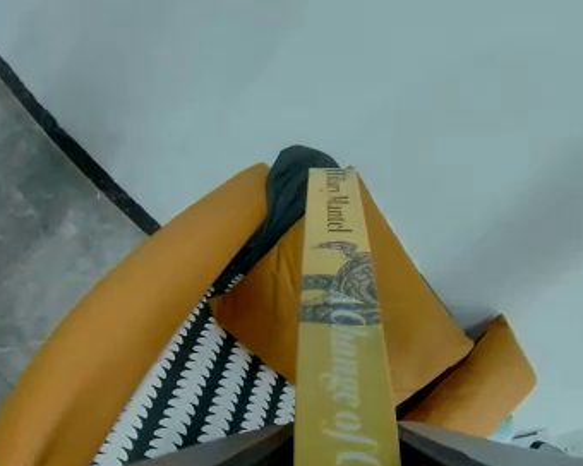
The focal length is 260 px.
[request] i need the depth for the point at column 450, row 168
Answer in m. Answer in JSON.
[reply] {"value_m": 0.442}
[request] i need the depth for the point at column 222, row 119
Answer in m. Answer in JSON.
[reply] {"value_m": 0.573}
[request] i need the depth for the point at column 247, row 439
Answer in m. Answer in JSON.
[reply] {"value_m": 0.069}
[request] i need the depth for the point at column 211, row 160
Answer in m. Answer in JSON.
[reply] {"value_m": 0.633}
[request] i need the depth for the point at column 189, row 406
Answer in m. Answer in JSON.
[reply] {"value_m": 0.357}
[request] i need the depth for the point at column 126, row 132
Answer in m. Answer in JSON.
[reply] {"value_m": 0.675}
